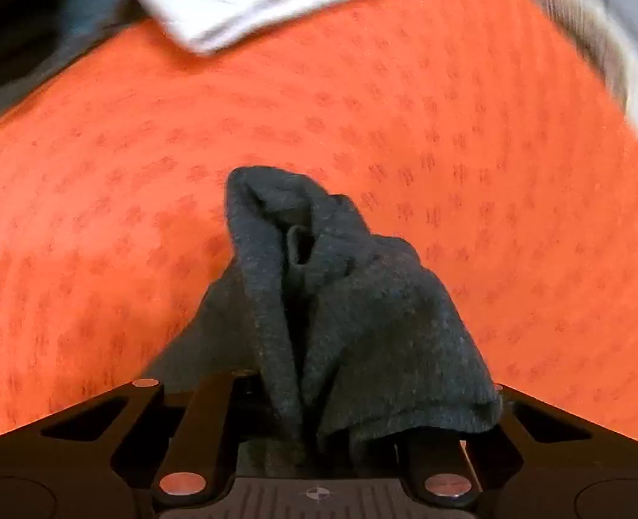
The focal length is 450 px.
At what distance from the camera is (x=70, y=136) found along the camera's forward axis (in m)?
0.26

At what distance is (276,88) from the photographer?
275 mm

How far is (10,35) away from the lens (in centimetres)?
19.3

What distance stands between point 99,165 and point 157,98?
0.190 feet

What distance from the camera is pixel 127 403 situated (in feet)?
0.28

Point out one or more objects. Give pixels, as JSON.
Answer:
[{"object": "dark grey knit garment", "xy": [324, 308]}]

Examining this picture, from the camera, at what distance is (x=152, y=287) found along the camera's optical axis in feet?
0.82

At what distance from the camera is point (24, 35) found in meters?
0.20

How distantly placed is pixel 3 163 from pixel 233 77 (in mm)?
177

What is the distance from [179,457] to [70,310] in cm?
21.7

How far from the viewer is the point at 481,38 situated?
292 mm

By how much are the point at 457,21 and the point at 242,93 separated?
17.1cm

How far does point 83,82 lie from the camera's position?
268 mm

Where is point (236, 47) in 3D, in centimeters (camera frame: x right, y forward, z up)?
(-5.7, 27.8, 14.2)

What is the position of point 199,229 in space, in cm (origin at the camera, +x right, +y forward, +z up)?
(-7.0, 25.7, 1.7)
